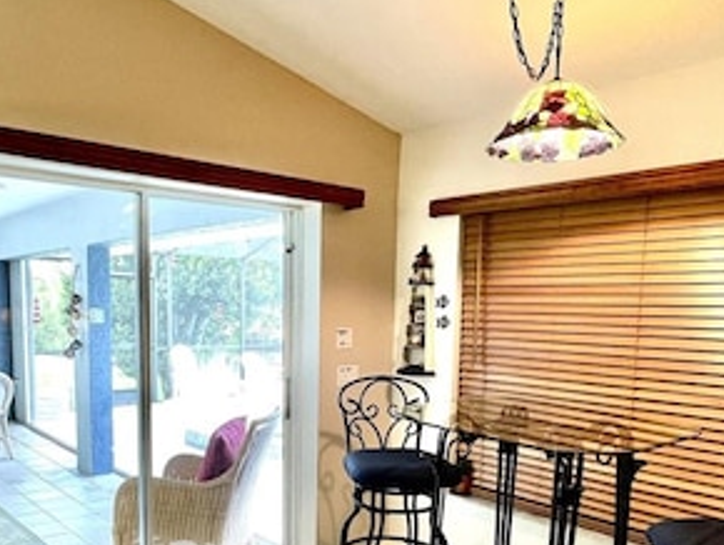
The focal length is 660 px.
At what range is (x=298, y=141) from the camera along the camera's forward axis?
132 inches

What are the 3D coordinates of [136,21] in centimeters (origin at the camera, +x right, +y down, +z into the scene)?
(-93, -99, 280)

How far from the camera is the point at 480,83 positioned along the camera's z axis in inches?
126

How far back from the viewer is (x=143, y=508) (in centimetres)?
297

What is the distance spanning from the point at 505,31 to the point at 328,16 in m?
0.70

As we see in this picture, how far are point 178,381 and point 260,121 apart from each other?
1296 millimetres

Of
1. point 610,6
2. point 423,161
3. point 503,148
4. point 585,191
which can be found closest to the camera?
point 503,148

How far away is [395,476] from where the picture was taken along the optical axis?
2.64 meters

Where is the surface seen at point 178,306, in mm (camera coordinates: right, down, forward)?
(-912, 180, 3189)

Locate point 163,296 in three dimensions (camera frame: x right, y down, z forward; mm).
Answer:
(-962, 128, 3115)

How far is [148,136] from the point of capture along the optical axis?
2.79m

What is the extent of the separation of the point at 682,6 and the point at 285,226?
6.34ft

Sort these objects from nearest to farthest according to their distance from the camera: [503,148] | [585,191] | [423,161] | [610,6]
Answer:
[503,148]
[610,6]
[585,191]
[423,161]

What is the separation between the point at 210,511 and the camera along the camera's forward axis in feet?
10.3

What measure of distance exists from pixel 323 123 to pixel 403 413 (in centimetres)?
158

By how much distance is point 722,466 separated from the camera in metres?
2.68

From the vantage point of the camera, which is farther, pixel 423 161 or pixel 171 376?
pixel 423 161

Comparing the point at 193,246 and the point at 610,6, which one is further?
the point at 193,246

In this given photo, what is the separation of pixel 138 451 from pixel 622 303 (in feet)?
7.51

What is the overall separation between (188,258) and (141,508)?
1241 mm

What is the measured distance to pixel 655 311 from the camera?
2.92 metres

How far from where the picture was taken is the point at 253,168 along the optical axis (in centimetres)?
316

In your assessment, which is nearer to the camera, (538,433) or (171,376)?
(538,433)
